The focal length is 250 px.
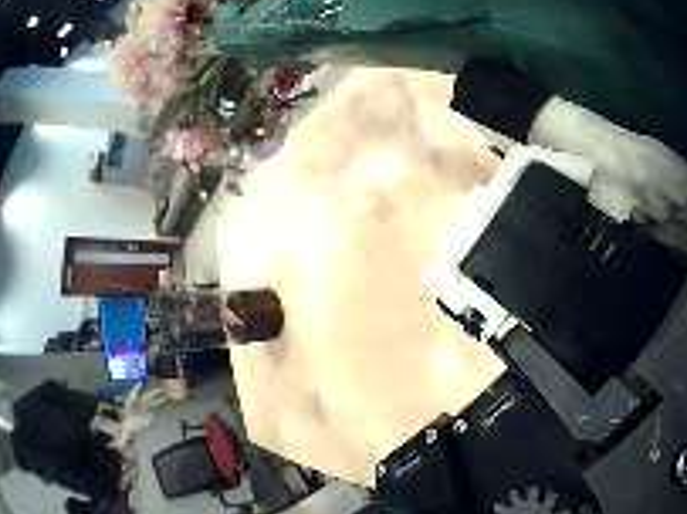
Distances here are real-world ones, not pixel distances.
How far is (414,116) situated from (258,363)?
63.4 cm

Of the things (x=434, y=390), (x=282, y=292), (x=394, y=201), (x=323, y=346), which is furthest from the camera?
(x=282, y=292)

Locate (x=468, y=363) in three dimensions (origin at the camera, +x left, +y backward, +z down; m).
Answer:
(-0.148, -0.269, 0.126)

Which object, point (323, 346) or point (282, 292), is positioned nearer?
point (323, 346)

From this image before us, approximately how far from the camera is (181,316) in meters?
0.40

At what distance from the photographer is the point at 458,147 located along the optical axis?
11.57 inches

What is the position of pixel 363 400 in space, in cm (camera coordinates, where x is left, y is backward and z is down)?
(-3.1, -37.4, 23.0)

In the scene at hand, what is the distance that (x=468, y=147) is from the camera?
285 mm

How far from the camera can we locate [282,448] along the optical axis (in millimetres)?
536

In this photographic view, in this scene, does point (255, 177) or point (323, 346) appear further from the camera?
point (255, 177)

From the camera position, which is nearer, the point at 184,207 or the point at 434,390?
the point at 434,390

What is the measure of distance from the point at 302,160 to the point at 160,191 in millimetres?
3809

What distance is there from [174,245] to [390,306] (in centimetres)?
429.6

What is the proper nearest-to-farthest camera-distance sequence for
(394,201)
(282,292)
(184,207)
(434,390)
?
(434,390)
(394,201)
(282,292)
(184,207)

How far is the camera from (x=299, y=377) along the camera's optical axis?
1.608ft

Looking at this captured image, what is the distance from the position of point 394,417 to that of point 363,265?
0.773 ft

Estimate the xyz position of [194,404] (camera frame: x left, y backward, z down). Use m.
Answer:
(1.483, -2.076, 1.416)

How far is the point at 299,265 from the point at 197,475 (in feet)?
7.05

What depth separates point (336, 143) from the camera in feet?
1.48

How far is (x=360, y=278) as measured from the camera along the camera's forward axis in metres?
0.39

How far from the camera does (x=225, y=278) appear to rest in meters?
0.78

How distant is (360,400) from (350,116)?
1.604 ft

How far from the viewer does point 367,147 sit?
0.40 meters
